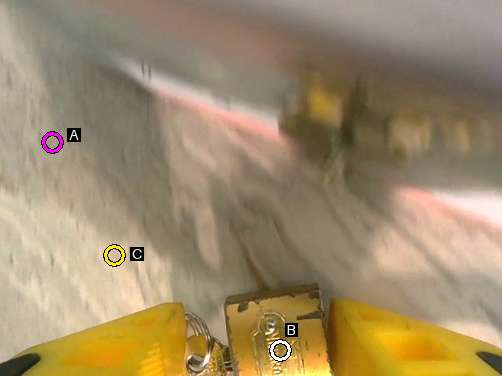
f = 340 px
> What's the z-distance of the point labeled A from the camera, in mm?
roughly 108 mm
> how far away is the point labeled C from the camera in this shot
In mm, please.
roughly 105 mm
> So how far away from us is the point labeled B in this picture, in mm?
roughly 87 mm
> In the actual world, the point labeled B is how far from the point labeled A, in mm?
roughly 93 mm
